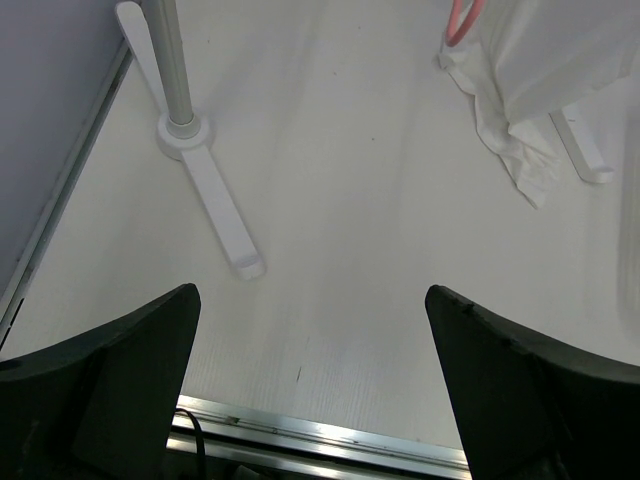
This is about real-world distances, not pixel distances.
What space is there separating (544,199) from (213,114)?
43.8cm

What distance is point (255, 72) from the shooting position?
0.50 metres

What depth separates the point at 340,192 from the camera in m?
0.47

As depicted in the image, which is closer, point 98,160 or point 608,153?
point 98,160

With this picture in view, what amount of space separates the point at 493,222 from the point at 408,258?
129 mm

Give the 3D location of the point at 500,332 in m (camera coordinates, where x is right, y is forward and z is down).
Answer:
(0.044, 0.095, 0.022)

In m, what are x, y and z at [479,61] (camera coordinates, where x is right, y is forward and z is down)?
(0.221, 0.541, -0.255)

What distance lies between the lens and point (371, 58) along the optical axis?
1.763 ft

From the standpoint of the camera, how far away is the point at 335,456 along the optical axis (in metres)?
0.38

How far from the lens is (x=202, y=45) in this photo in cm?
49.8

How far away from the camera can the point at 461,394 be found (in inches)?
4.58

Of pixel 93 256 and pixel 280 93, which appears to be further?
pixel 280 93

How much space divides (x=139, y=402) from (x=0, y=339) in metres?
0.38

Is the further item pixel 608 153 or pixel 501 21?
pixel 608 153

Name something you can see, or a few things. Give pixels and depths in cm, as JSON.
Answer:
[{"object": "table", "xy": [440, 200], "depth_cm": 48.8}]

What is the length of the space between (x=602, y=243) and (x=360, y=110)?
0.37 metres

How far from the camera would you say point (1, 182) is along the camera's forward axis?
370 mm

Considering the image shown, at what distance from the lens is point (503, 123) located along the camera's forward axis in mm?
522
